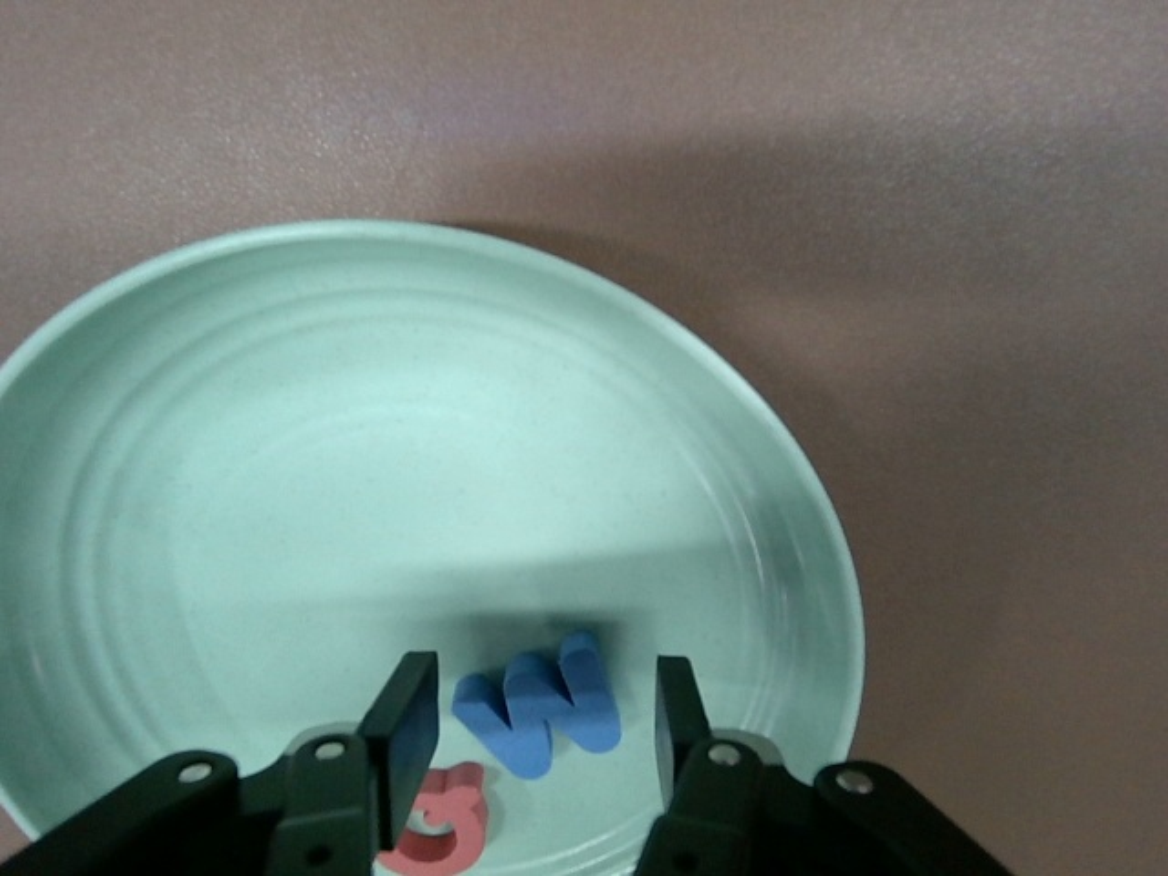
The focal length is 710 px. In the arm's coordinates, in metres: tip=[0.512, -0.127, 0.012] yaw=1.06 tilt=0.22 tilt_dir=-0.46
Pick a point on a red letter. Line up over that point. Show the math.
Red letter: pixel (440, 816)
Going straight down, the gripper lands at: (546, 690)
Error right in the image ≈ -0.030 m
Error up in the image ≈ -0.042 m
Image right, in the arm's axes = (cos(yaw), sin(yaw)) = (cos(1.06), sin(1.06)) = (0.489, 0.872)
Image up, in the arm's axes = (-sin(yaw), cos(yaw)) = (-0.872, 0.489)
Move = error right × image right + error up × image up = -0.030 × (0.489, 0.872) + (-0.042) × (-0.872, 0.489) = (0.022, -0.047) m
Goal = tip + move = (0.512, -0.127) + (0.022, -0.047) = (0.534, -0.174) m
Distance to move = √(0.022² + (-0.047)²) = 0.052 m
Lined up already (within 0.02 m)? 0.052 ≥ 0.02, so no
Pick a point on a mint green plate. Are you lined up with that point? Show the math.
Mint green plate: pixel (367, 420)
Going straight down, the gripper lands at: (546, 690)
Error right in the image ≈ -0.039 m
Error up in the image ≈ 0.067 m
Image right, in the arm's axes = (cos(yaw), sin(yaw)) = (cos(1.06), sin(1.06)) = (0.489, 0.872)
Image up, in the arm's axes = (-sin(yaw), cos(yaw)) = (-0.872, 0.489)
Move = error right × image right + error up × image up = -0.039 × (0.489, 0.872) + 0.067 × (-0.872, 0.489) = (-0.077, -0.001) m
Goal = tip + move = (0.512, -0.127) + (-0.077, -0.001) = (0.435, -0.128) m
Distance to move = √((-0.077)² + (-0.001)²) = 0.077 m
Lined up (within 0.02 m)? 0.077 ≥ 0.02, so no
